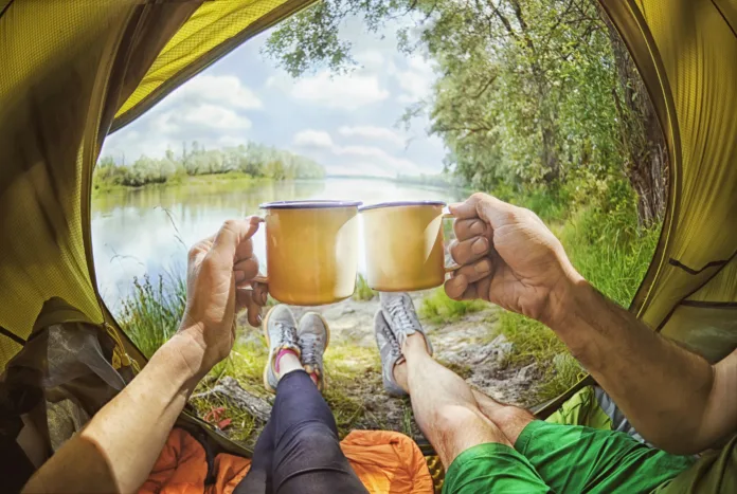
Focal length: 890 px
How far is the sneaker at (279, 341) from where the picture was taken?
Approximately 7.6 feet.
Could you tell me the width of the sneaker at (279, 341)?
My estimate is 0.3 feet.
